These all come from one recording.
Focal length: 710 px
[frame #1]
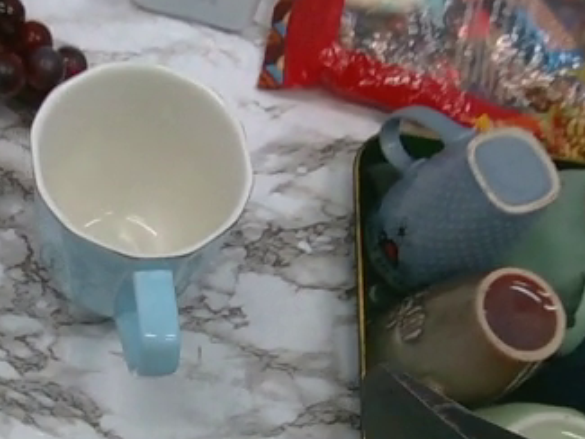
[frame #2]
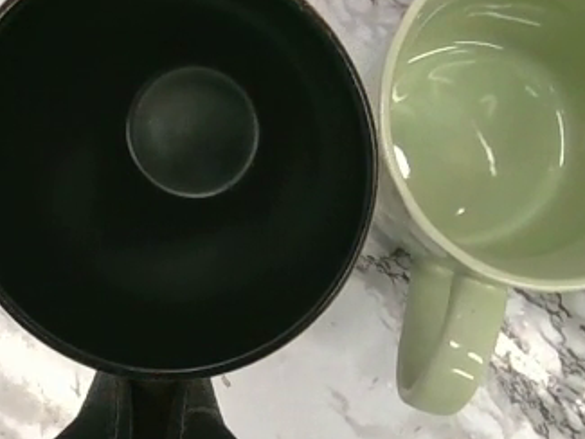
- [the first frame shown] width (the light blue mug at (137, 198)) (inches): 2.8
